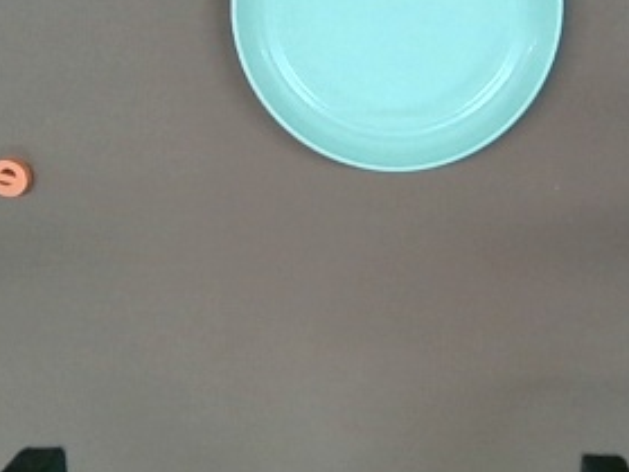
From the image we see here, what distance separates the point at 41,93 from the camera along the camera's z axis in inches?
22.55

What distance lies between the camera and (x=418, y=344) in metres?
0.62

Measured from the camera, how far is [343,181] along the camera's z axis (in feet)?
1.91

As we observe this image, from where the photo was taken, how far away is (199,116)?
22.47 inches

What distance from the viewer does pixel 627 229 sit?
57.8cm

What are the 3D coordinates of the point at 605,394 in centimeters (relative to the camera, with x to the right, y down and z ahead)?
(21.2, 11.4, 63.0)

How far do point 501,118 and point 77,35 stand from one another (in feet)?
0.89

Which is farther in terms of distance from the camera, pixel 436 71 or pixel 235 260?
pixel 235 260

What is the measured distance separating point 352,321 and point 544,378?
5.71 inches

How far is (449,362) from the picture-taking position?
2.065ft

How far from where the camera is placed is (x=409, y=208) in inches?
23.02

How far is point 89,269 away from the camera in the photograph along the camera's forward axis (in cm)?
62.2

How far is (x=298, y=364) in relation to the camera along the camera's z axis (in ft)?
2.10

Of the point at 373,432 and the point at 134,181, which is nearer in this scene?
the point at 134,181

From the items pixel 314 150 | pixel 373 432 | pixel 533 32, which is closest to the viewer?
pixel 533 32

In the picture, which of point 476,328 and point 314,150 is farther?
point 476,328

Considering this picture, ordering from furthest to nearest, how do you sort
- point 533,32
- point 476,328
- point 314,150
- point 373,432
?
1. point 373,432
2. point 476,328
3. point 314,150
4. point 533,32

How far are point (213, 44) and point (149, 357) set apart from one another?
0.23m

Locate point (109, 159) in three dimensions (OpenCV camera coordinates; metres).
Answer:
(-0.134, -0.052, 0.587)

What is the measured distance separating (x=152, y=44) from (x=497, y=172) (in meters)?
0.24

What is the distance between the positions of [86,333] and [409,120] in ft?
0.91

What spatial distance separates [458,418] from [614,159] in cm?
22.3

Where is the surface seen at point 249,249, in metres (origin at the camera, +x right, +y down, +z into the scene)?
(-0.043, 0.008, 0.606)
